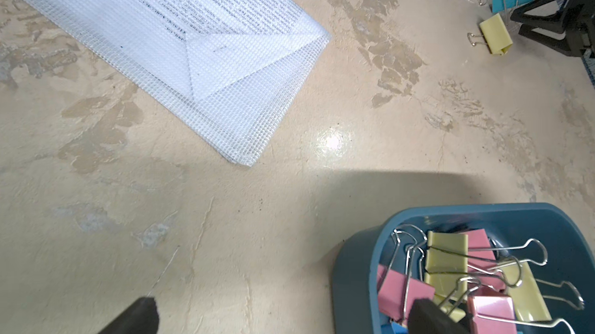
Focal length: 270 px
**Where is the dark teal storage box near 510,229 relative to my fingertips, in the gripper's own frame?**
Right 22.2 centimeters; down 8.8 centimeters; forward 14.4 centimeters

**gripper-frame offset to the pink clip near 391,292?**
Right 7.5 centimeters; down 7.8 centimeters; forward 6.8 centimeters

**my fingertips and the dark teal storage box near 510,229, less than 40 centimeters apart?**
Yes

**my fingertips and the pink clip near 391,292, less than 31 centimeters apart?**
Yes

